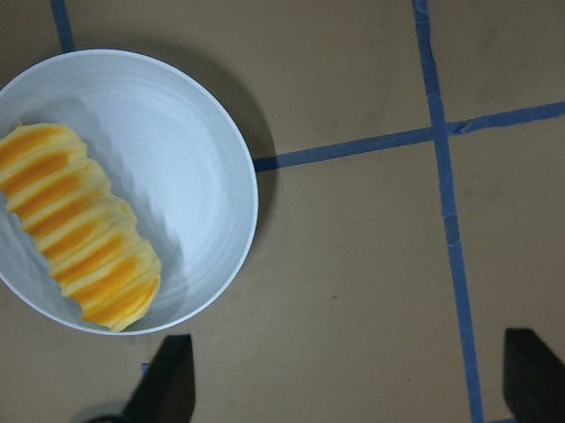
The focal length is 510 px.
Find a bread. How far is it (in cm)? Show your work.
Pixel: (73, 224)
Edge pixels: (17, 127), (138, 318)
Apparent size = sqrt((138 - 17)^2 + (318 - 127)^2) = 226 px
Physical size ≈ 15.0 cm
Depth = focal length * physical size / apparent size = 510 * 15.0 / 226 = 33.8 cm
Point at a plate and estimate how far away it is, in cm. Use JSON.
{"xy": [196, 170], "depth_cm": 37.1}
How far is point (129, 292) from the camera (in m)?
0.342
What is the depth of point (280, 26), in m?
0.352
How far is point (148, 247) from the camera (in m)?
0.364
